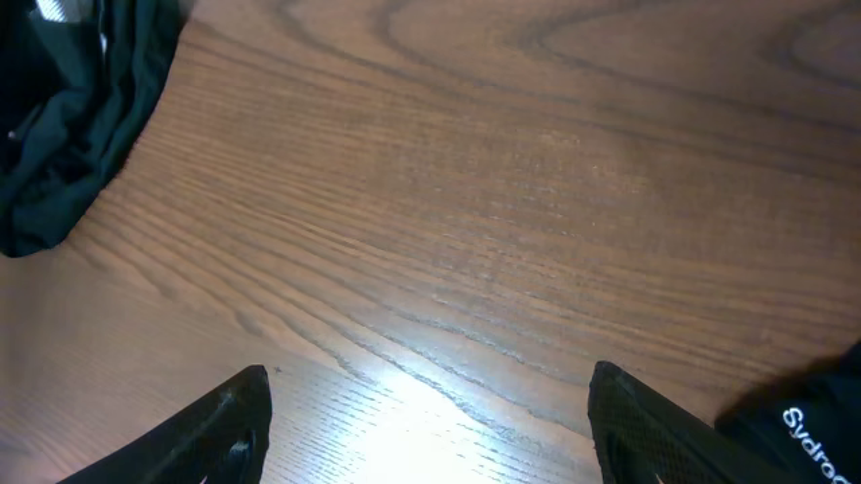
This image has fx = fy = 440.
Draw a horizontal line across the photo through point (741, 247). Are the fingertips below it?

Yes.

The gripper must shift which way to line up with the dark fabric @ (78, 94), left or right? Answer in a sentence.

Relative to the end effector, the dark fabric @ (78, 94) falls on the left.

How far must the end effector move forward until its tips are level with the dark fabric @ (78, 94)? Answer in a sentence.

Depth-wise, along the approach, the dark fabric @ (78, 94) lies in front of the fingers by 31.1 cm.

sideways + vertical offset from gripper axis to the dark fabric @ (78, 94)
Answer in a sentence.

To center the dark fabric @ (78, 94) on the tool axis, the gripper moves 29.8 cm to the left and 3.1 cm up.

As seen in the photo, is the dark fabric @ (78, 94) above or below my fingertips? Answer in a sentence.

In the photo, the dark fabric @ (78, 94) is above the fingertips.

